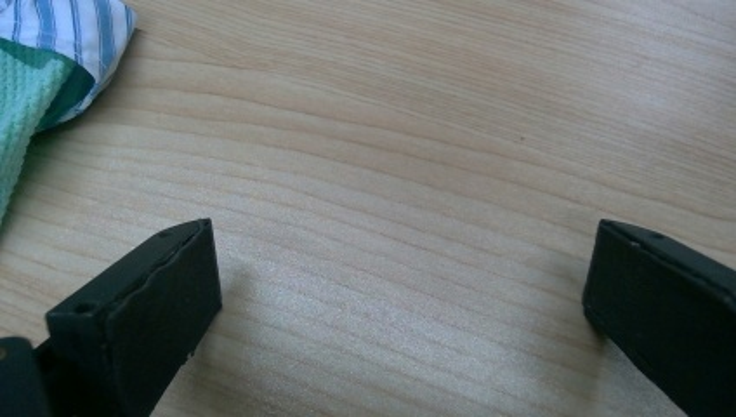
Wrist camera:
- Compare pixel (530,169) with pixel (266,360): which one is closer to the camera? Format: JSON
- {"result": "pixel (266,360)"}
- Determine whether the collar at (75,35) is positioned at a distance of less than 20 centimeters from the camera. Format: JSON
- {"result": true}
- Estimate the real-world distance between pixel (120,148) and the collar at (75,35). I need it in cm. Format: JSON
- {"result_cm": 3.6}
- Give me the depth of pixel (410,80). I need it in cm. Format: JSON
- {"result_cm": 12.8}
- Pixel (658,306) — depth, in cm? Format: JSON
- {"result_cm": 6.5}
- Where along the depth axis is pixel (66,75), counting from the camera, in cm? Format: JSON
- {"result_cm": 11.1}
- Find the distance between pixel (120,148) and the camera. I need it in cm. Format: JSON
- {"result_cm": 11.6}
- Along the viewing direction, how far away is pixel (433,225), in cm? Format: JSON
- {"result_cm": 10.4}
